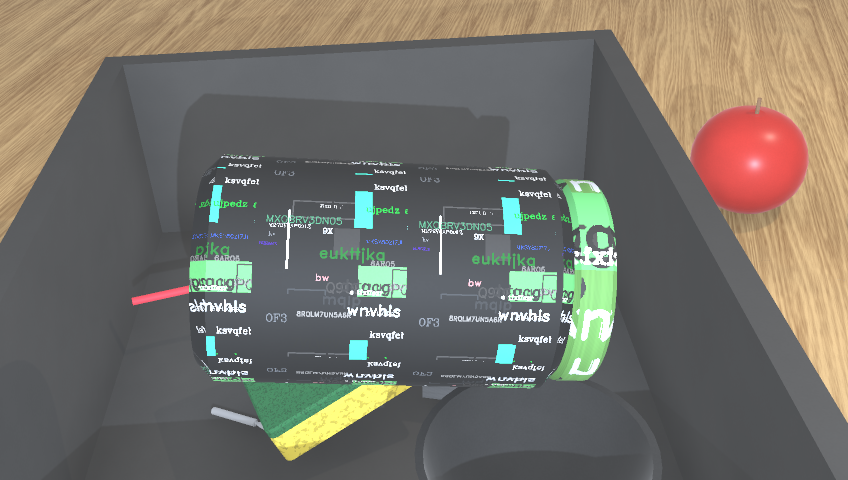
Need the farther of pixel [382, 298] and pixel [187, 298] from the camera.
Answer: pixel [187, 298]
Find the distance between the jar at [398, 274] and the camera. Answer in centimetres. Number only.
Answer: 30.1
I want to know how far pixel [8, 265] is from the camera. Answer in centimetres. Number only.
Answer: 36.8
